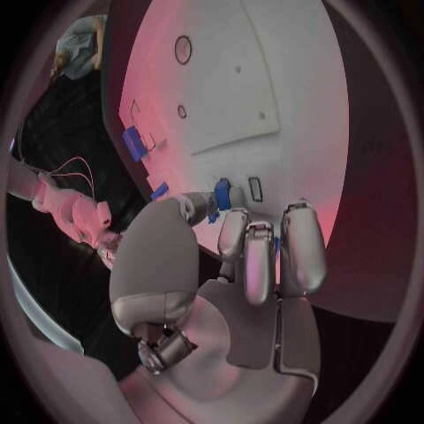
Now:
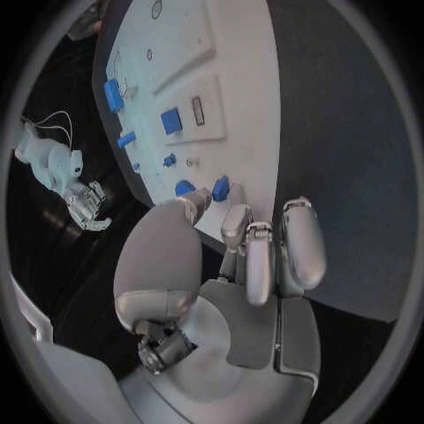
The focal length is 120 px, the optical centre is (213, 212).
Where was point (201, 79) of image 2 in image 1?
[262, 156]
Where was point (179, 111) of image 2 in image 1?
[231, 181]
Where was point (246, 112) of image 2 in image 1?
[308, 196]
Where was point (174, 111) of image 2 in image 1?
[226, 183]
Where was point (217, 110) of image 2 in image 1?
[280, 192]
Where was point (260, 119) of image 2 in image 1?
[321, 203]
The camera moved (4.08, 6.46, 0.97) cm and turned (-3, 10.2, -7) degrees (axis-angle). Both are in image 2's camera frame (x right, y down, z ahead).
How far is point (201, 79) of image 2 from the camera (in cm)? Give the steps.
In image 1: (262, 156)
Lens distortion: too large to triangulate
Depth by eye ≈ 8.9 cm
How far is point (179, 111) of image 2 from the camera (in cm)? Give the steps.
In image 1: (231, 181)
Lens distortion: too large to triangulate
Depth by eye ≈ 12.4 cm
